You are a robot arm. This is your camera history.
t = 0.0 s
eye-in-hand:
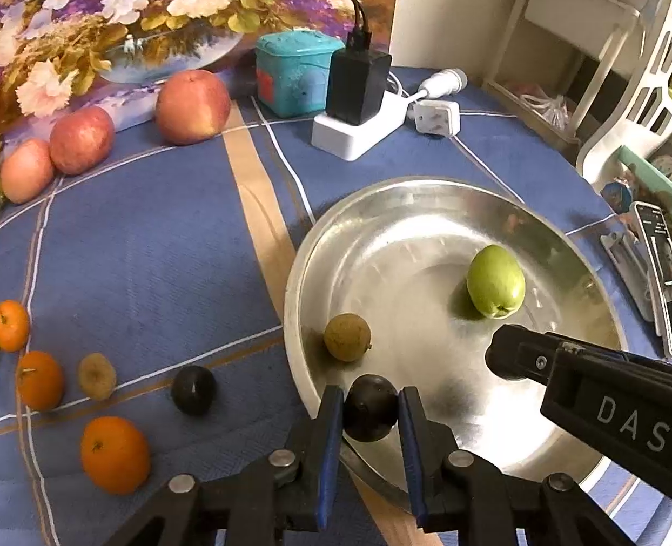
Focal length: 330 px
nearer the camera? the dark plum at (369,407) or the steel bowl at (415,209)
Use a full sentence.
Looking at the dark plum at (369,407) and the steel bowl at (415,209), what sits nearer the lens is the dark plum.

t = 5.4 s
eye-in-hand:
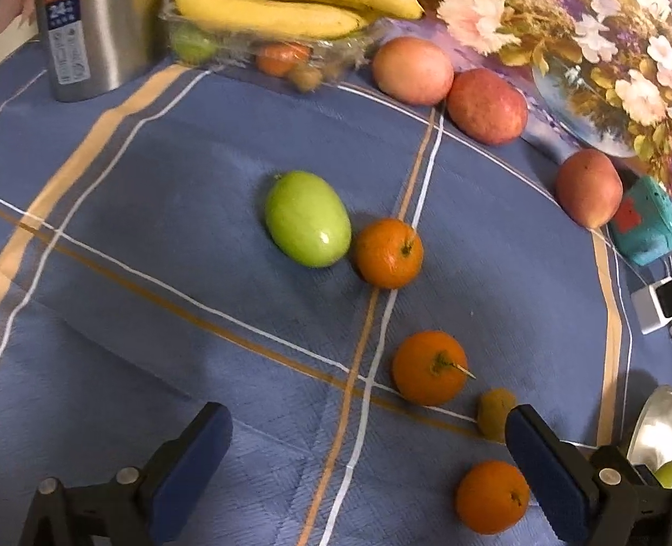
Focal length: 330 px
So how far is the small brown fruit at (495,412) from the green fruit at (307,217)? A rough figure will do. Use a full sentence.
The segment joining the small brown fruit at (495,412) and the green fruit at (307,217) has a length of 14cm.

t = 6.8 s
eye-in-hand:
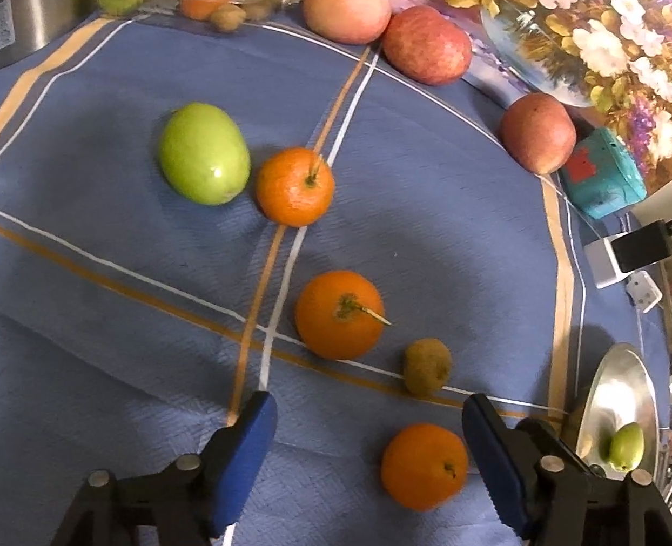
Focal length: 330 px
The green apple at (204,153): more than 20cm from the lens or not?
No

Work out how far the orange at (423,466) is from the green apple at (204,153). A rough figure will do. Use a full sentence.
distance from the orange at (423,466) to the green apple at (204,153) is roughly 16cm

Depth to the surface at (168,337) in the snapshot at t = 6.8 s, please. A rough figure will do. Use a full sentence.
The camera is separated from the surface at (168,337) in the snapshot at t = 6.8 s by 12cm.

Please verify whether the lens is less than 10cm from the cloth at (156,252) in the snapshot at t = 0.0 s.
No

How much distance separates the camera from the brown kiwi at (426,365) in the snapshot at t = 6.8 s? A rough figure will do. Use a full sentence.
The range from the camera to the brown kiwi at (426,365) in the snapshot at t = 6.8 s is 14cm.

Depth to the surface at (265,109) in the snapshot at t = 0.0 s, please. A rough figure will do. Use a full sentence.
The surface at (265,109) in the snapshot at t = 0.0 s appears at a camera distance of 34cm.

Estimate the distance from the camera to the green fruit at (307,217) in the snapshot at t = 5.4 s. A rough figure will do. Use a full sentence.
The photo places the green fruit at (307,217) in the snapshot at t = 5.4 s at a depth of 15cm.

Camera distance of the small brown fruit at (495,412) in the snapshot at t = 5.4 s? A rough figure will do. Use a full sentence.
The distance between the lens and the small brown fruit at (495,412) in the snapshot at t = 5.4 s is 15cm.

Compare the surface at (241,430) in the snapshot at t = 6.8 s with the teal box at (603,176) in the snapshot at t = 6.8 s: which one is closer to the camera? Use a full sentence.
The surface at (241,430) in the snapshot at t = 6.8 s and the teal box at (603,176) in the snapshot at t = 6.8 s differ in depth, and the closer of them is the surface at (241,430) in the snapshot at t = 6.8 s.

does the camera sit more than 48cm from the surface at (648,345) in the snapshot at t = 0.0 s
No

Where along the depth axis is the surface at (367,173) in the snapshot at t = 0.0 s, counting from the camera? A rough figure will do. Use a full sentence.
Looking through the camera, the surface at (367,173) in the snapshot at t = 0.0 s is about 28cm away.

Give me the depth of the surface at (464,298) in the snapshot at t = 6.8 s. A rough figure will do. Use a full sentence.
From the lens, the surface at (464,298) in the snapshot at t = 6.8 s is about 18cm away.

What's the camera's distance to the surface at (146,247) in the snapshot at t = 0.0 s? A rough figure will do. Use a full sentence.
The photo places the surface at (146,247) in the snapshot at t = 0.0 s at a depth of 21cm.

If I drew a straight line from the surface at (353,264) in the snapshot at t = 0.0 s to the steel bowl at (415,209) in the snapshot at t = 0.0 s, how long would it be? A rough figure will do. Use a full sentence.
Going straight from the surface at (353,264) in the snapshot at t = 0.0 s to the steel bowl at (415,209) in the snapshot at t = 0.0 s covers 7cm.

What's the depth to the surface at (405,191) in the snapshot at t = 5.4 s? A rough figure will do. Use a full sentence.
Measured from the camera, the surface at (405,191) in the snapshot at t = 5.4 s is 22cm away.

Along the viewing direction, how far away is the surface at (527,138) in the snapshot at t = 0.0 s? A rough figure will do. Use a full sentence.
The photo places the surface at (527,138) in the snapshot at t = 0.0 s at a depth of 39cm.

